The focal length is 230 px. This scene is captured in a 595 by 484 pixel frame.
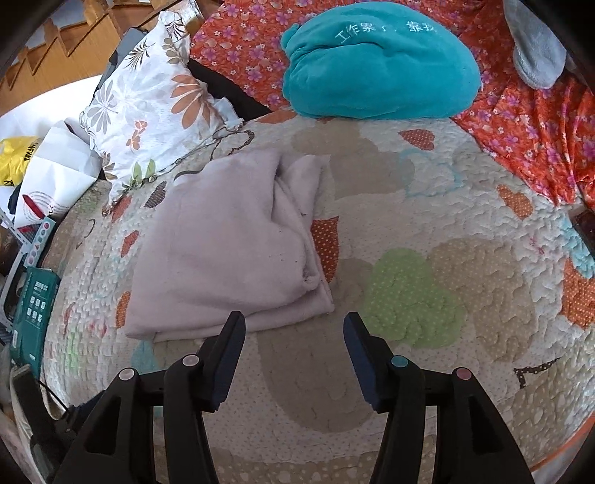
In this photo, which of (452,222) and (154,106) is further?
(154,106)

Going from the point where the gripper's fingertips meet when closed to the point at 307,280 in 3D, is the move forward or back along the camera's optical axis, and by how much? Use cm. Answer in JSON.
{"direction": "forward", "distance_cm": 3.0}

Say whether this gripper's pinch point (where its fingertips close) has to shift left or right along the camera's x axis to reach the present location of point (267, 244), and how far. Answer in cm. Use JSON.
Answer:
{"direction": "left", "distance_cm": 2.3}

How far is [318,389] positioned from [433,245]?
160mm

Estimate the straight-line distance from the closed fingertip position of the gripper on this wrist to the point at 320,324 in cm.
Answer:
5.6

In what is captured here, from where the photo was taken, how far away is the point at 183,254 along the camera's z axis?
8.19 inches

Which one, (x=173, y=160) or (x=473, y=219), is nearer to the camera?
(x=473, y=219)

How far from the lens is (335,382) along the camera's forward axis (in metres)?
0.148

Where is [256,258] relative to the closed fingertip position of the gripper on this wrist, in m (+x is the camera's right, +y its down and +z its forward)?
(-0.031, -0.034, 0.053)

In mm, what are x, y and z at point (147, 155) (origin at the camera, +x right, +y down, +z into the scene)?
(-353, -241, 428)

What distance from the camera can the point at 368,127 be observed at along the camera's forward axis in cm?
31.0

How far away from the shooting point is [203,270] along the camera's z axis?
190 millimetres

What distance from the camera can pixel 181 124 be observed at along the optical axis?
15.84 inches

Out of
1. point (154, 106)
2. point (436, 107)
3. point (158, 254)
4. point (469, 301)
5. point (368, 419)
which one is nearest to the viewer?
point (368, 419)

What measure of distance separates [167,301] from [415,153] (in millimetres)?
345

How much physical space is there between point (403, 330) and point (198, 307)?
0.172 metres

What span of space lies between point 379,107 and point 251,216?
0.266 meters

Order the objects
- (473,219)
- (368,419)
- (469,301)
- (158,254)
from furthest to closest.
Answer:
(158,254)
(473,219)
(469,301)
(368,419)

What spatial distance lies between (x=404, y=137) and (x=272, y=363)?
0.339m

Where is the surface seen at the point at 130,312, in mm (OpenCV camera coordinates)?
(-175, 61, 193)

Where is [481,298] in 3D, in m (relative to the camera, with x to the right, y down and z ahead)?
(0.157, 0.036, 0.142)

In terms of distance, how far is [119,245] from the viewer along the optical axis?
0.378m

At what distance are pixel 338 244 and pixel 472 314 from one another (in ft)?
0.465

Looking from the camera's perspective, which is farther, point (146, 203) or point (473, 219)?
point (146, 203)

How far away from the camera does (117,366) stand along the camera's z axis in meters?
0.210

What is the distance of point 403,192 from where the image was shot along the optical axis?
23.0 cm

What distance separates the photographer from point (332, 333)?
0.561 feet
